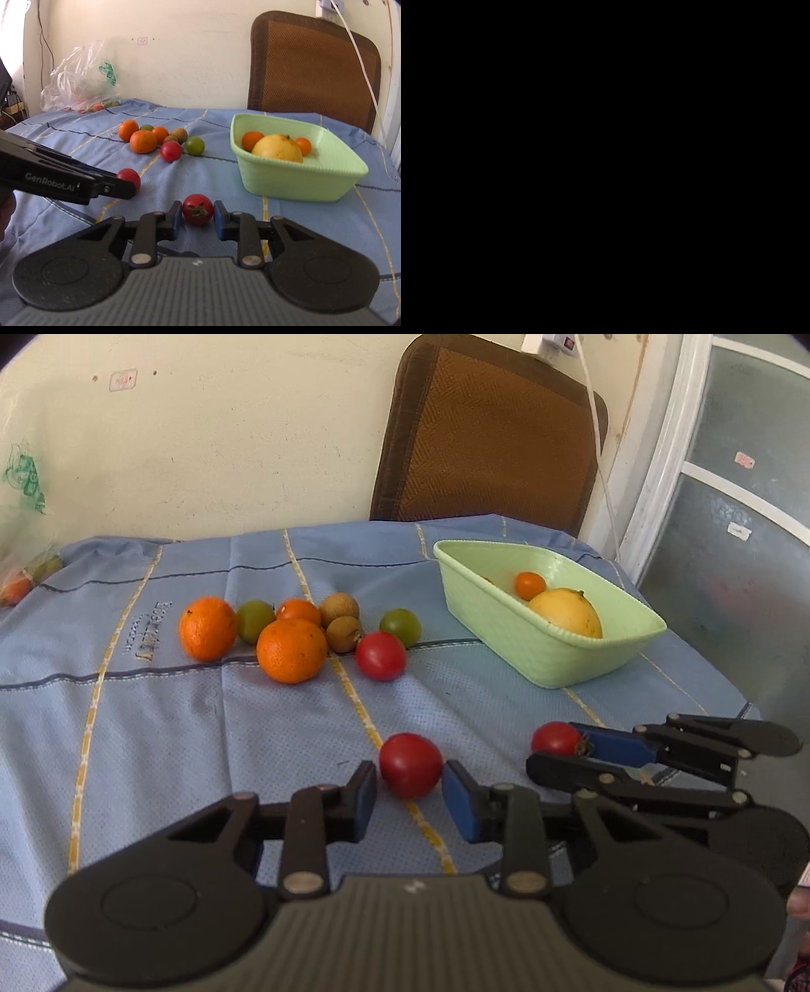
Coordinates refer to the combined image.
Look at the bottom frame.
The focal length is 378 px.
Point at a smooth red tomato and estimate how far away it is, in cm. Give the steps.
Pixel: (410, 764)
Edge pixels: (379, 751), (438, 781)
Size in pixels = sqrt((438 - 379)^2 + (781 - 751)^2) = 66 px
Actual size: about 2.6 cm
Depth = focal length * actual size / size in pixels = 378 * 2.6 / 66 = 14.9 cm
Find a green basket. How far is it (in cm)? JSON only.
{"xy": [552, 658], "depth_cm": 23.0}
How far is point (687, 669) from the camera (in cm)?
35.0
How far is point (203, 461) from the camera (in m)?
0.321
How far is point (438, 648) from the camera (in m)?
0.267
